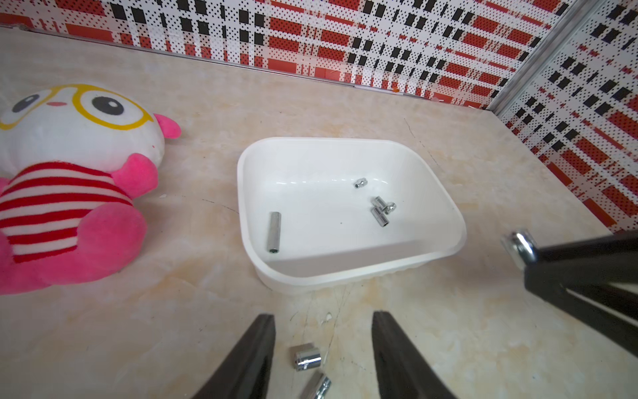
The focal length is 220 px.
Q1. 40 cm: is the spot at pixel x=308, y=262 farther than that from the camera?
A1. Nope.

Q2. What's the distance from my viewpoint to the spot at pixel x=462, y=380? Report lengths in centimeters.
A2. I'd say 22.1 cm.

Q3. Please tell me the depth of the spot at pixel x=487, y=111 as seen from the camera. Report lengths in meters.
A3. Looks like 0.684 m.

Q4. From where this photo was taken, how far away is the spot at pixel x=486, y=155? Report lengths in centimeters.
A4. The depth is 51.6 cm.

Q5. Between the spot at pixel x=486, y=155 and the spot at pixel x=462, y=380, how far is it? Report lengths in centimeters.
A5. Roughly 46.0 cm.

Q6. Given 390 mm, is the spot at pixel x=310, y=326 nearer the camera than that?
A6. Yep.

